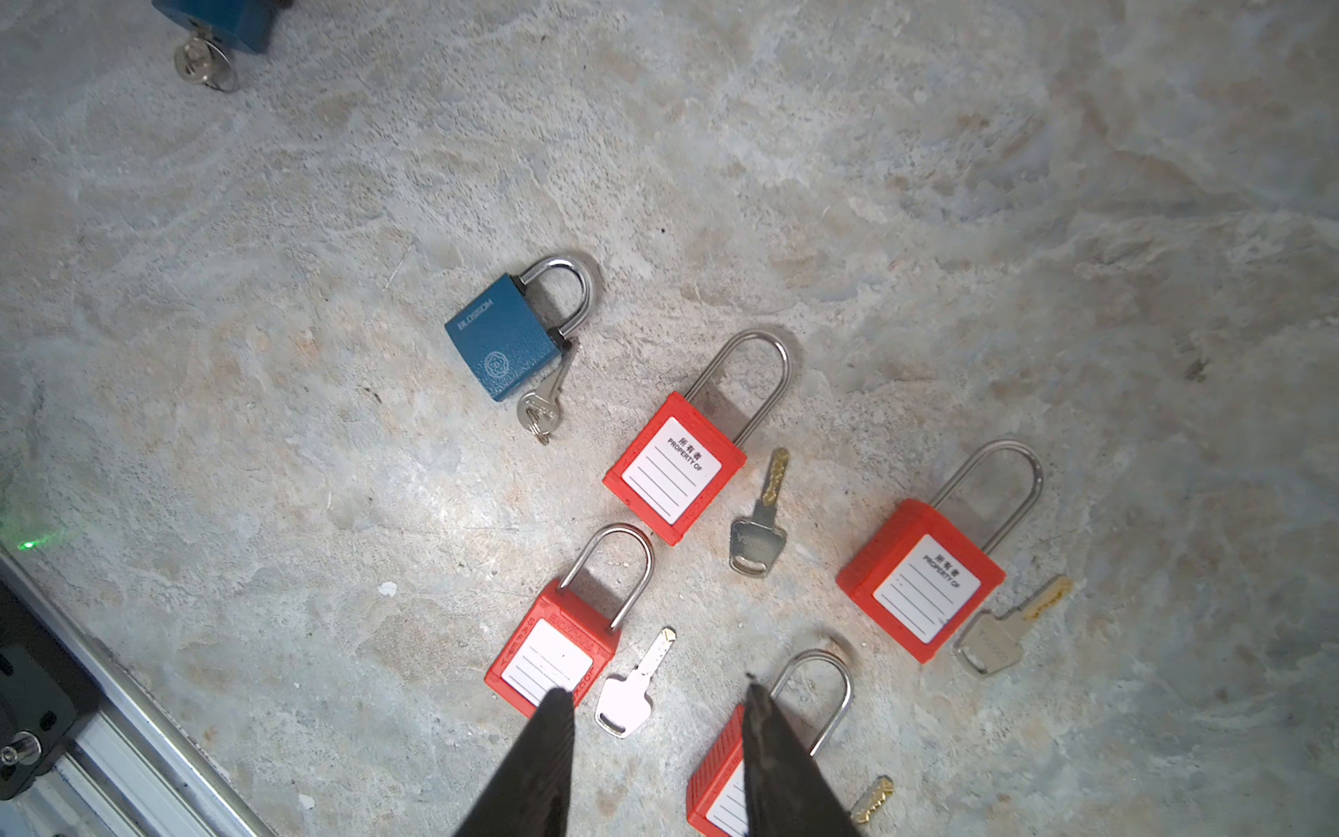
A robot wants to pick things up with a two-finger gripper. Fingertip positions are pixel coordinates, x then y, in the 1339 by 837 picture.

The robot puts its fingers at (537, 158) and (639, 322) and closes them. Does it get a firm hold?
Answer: No

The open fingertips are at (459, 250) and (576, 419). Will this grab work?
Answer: Yes

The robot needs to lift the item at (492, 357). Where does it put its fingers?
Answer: [[494, 260], [574, 381]]

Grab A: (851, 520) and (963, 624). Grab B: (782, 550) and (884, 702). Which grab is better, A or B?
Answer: A

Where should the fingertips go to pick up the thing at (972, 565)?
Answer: [[855, 493], [964, 645]]

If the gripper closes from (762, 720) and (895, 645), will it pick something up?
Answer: No

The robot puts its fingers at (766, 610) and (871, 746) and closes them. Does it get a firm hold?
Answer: Yes

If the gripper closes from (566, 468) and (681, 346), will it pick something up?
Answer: No

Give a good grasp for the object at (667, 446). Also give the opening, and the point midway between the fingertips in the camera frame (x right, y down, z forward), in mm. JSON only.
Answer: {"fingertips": [[621, 414], [729, 514]], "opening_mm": 60, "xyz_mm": [12, 6, 200]}

